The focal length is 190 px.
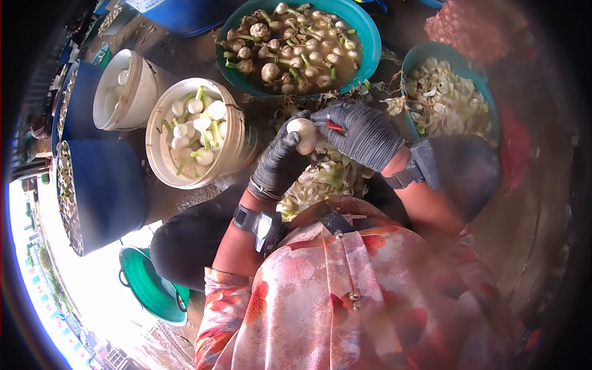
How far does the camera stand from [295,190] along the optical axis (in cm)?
63.3

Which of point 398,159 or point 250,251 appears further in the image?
point 250,251

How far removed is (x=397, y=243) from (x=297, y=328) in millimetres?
149

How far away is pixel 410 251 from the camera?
0.618 ft

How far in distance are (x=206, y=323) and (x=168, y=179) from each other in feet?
1.270

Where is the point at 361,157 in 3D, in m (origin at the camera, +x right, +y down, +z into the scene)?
(0.091, -0.044, 0.258)

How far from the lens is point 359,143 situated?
245 millimetres

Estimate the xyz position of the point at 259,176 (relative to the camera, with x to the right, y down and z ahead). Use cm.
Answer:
(-5.9, -1.9, 29.5)

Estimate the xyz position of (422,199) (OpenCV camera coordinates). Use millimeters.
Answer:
(184, 16, 235)

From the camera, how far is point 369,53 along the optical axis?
48.9cm

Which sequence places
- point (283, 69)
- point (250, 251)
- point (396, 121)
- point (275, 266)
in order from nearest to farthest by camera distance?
1. point (275, 266)
2. point (250, 251)
3. point (283, 69)
4. point (396, 121)

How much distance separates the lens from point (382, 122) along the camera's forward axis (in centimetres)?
23.9

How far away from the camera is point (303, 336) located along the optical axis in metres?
0.137

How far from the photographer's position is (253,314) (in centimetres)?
17.1

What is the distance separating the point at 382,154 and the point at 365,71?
1.367 feet

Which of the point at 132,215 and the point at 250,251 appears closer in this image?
the point at 250,251

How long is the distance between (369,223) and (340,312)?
6.71 inches

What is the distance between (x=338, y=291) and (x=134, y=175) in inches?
43.96

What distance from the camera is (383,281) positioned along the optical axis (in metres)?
0.166

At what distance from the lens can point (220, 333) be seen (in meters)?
0.160

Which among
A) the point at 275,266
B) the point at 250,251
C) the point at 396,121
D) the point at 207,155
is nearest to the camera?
the point at 275,266

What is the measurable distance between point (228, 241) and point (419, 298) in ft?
0.956
